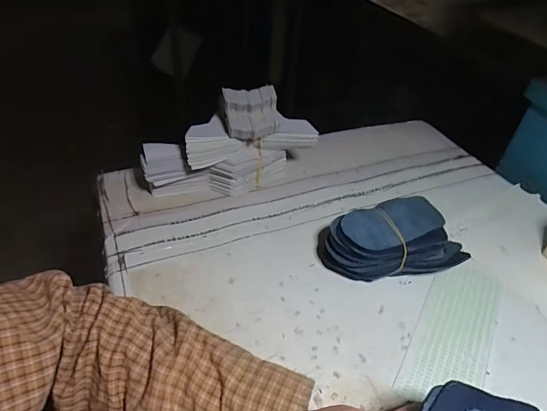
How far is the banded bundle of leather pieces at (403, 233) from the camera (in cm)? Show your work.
Opposite edges: (321, 263), (461, 244)
True span ~ 17.0 cm
Apparent span = sqrt((461 - 321)**2 + (263 - 244)**2) = 141 px
Focal length ~ 400 px
Depth = focal length * true span / apparent span = 400 * 17.0 / 141 = 48.2 cm
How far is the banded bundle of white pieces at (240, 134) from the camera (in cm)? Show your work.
Opposite edges: (148, 188), (277, 99)
True span ~ 21.2 cm
Apparent span = sqrt((277 - 148)**2 + (188 - 99)**2) = 157 px
Depth = focal length * true span / apparent span = 400 * 21.2 / 157 = 54.0 cm
